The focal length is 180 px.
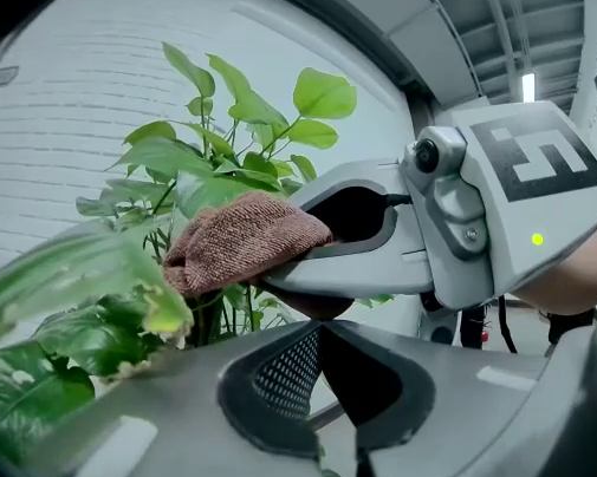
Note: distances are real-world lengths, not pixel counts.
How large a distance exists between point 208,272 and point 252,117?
29.1cm

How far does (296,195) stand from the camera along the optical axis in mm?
136

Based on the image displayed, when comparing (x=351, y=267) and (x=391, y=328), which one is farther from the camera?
(x=391, y=328)

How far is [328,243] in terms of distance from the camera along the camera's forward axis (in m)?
0.126

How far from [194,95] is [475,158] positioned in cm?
97.0

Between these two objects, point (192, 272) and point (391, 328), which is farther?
point (391, 328)

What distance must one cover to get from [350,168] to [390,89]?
8.050ft

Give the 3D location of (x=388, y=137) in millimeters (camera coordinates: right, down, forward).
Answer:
(795, -928, 1356)

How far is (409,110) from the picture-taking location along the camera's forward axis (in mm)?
1750

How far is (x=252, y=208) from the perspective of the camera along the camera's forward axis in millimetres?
102

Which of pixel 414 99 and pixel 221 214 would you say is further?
pixel 414 99

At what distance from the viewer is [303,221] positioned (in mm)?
116

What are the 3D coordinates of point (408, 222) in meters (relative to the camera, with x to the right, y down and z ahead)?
(0.069, -0.010, 0.100)

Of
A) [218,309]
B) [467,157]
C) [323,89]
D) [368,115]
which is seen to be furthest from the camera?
[368,115]

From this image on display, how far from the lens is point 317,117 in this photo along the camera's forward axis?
1.008ft

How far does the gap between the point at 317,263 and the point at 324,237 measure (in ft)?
0.067

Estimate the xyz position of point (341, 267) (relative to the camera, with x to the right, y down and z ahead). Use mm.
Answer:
(26, 18, 107)

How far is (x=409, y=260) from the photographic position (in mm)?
93

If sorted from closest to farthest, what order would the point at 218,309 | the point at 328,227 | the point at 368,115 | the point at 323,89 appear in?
the point at 328,227 < the point at 323,89 < the point at 218,309 < the point at 368,115

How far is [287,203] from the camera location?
114 millimetres

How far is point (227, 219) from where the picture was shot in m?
0.096

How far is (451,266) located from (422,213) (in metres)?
0.037

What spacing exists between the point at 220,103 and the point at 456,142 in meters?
0.922
